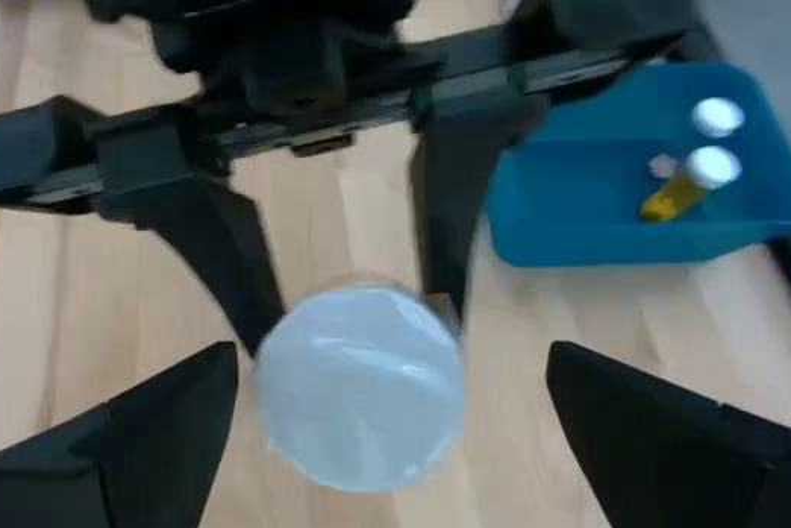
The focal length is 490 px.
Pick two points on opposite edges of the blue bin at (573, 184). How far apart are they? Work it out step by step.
Real size ≈ 19.0 cm
Opposite edges: (490, 221), (781, 131)
Size in the image = √((781 - 490)² + (221 - 131)²) = 305 px
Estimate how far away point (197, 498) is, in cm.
8.5
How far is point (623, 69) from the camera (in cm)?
11.8
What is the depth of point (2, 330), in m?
0.30
